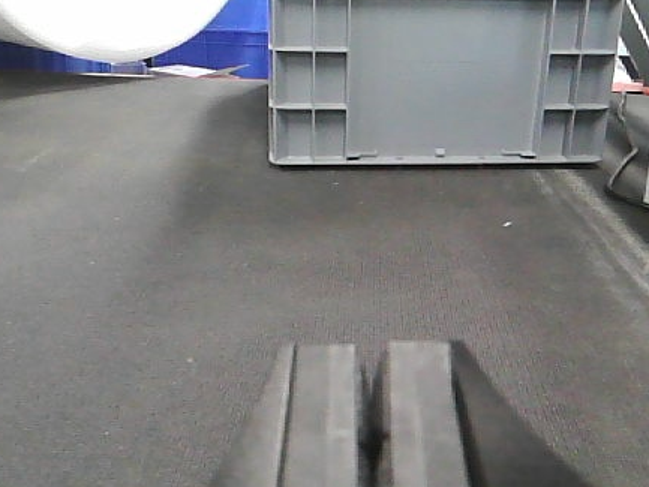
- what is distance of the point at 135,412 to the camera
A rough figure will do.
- Maybe 417 millimeters.
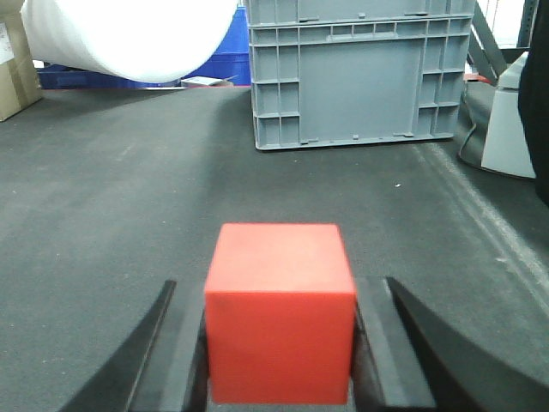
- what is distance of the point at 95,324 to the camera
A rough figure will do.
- Maybe 429 millimeters.
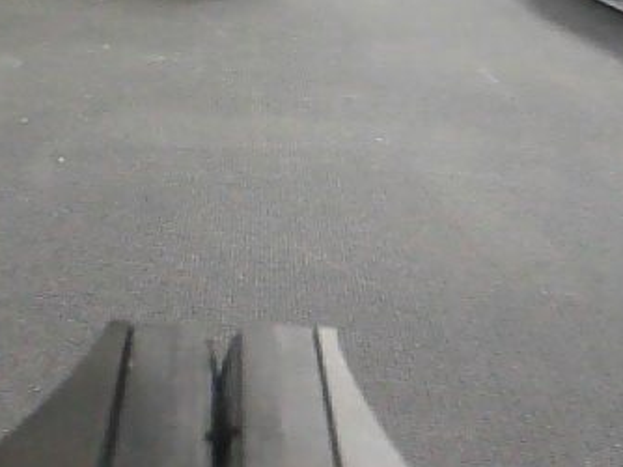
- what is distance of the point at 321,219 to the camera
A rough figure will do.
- Maybe 508 millimeters.
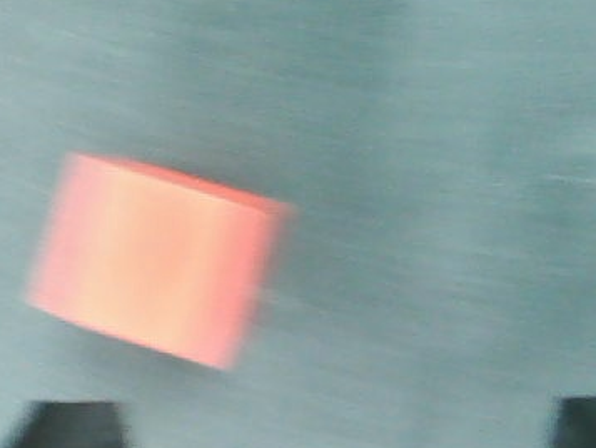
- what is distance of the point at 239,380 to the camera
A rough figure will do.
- Maybe 206 millimeters.
